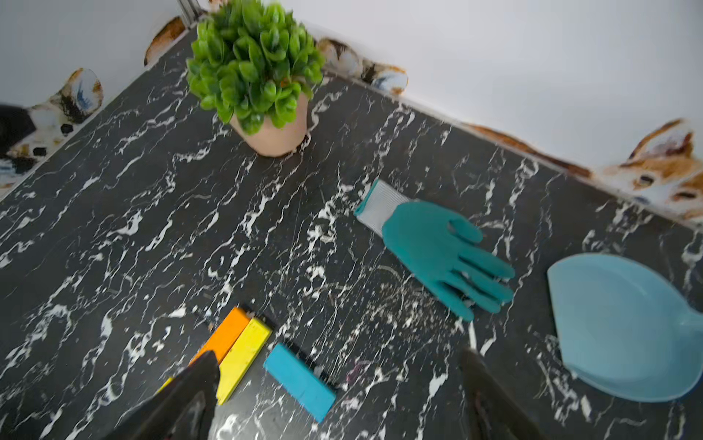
Q1. Where do I need to move, side to side and up and down, to be pointing at the plant in centimetres?
A1. Left by 9.0 cm, up by 11.3 cm.

Q2. Is the yellow block at pixel x=242, y=353 inside 45 cm of the manipulator's finger tips?
A2. Yep.

Q3. What forward advance puts the fingertips level with the orange block at pixel x=230, y=329 in centimetres?
A3. 16.1 cm.

Q4. What's the image-vertical offset of the teal-blue block at pixel x=313, y=395 from the gripper's line in the wrist camera in centimetres?
A4. Down by 20.4 cm.

Q5. Operator question: is the orange block at pixel x=230, y=329 to the gripper's left in this view?
A5. Yep.

Q6. State the lateral offset of the glove at pixel x=430, y=237 with respect to the gripper tips. Report lengths in centimetres.
A6. Right by 11.7 cm.

